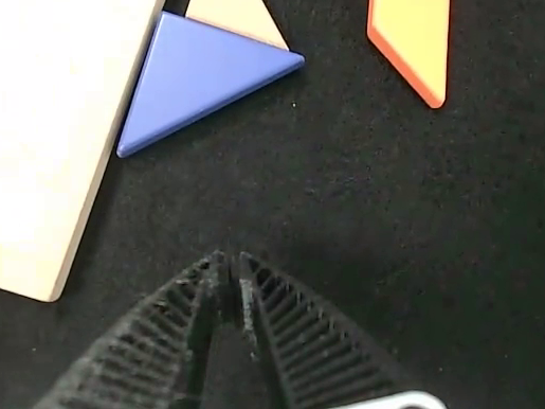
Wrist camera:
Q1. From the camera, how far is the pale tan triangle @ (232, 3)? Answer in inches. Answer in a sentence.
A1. The pale tan triangle @ (232, 3) lies at roughly 6.1 in from the camera.

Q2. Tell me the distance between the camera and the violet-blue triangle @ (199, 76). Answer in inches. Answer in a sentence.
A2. The depth of the violet-blue triangle @ (199, 76) is 5.9 in.

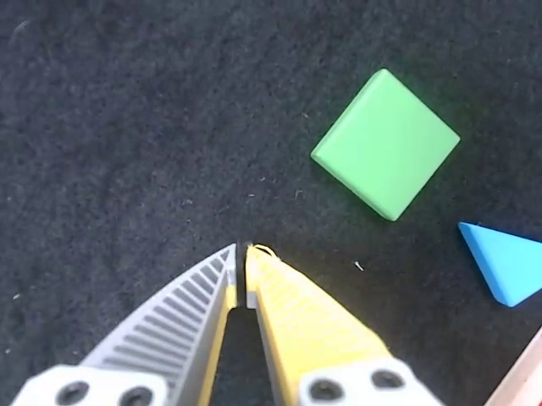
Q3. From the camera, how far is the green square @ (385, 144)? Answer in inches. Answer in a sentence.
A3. The green square @ (385, 144) lies at roughly 4.8 in from the camera.

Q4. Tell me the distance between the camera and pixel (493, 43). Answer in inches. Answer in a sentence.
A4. The depth of pixel (493, 43) is 5.2 in.

